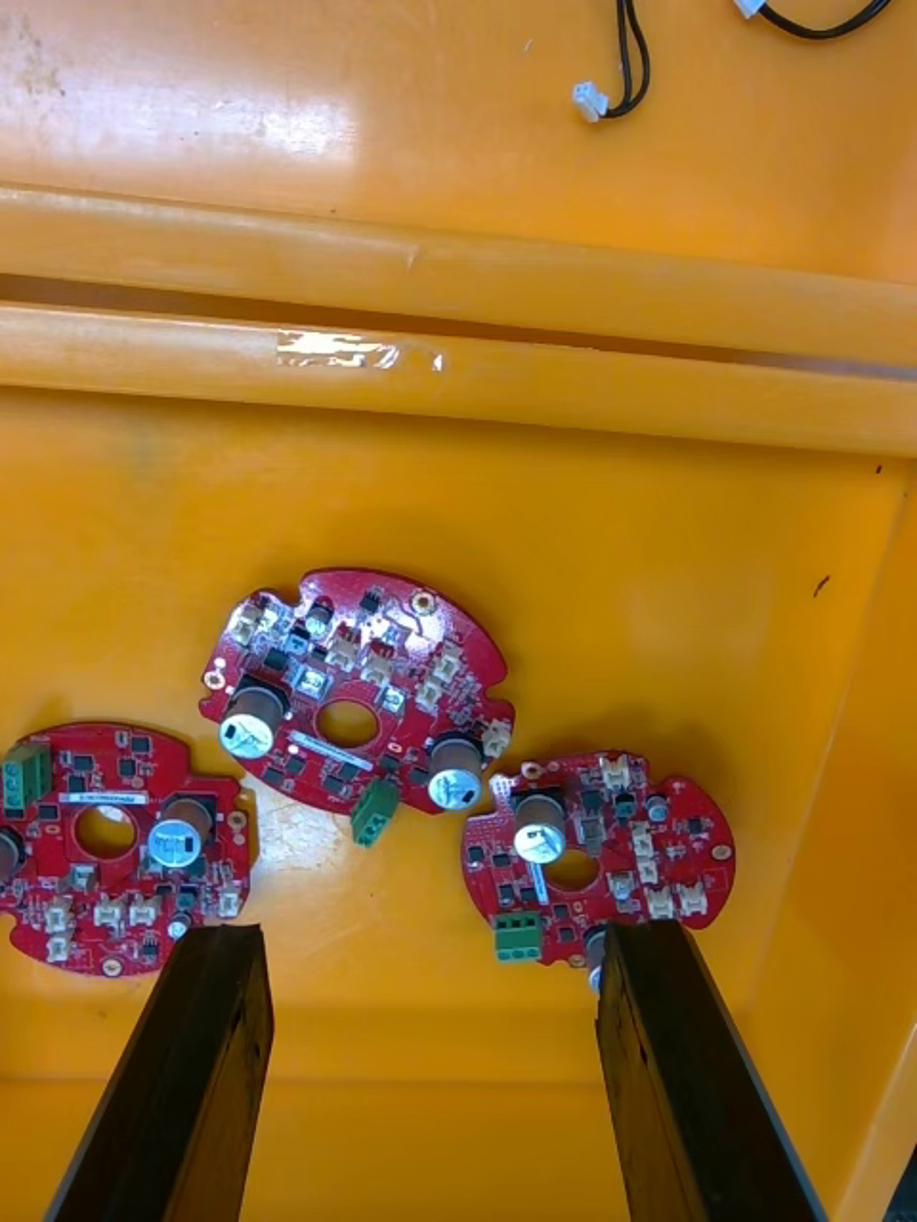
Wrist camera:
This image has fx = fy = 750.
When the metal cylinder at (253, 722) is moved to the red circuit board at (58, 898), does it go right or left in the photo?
left

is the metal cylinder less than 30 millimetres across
Yes.

